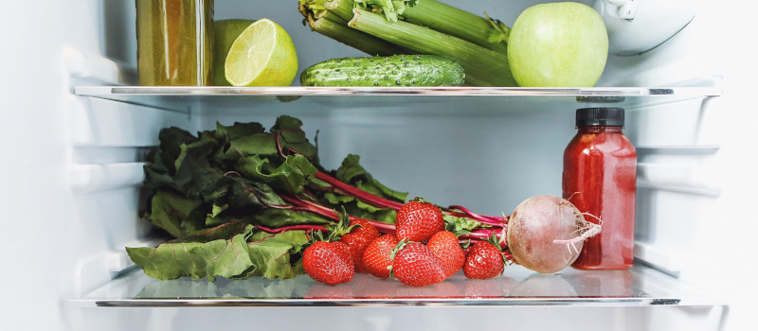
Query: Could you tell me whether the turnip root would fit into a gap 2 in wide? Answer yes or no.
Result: No.
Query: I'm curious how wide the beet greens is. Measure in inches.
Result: That'd be about 5.4 in.
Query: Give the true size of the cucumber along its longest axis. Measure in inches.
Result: around 5.5 in
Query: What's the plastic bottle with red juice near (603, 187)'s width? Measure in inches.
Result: About 2.5 in across.
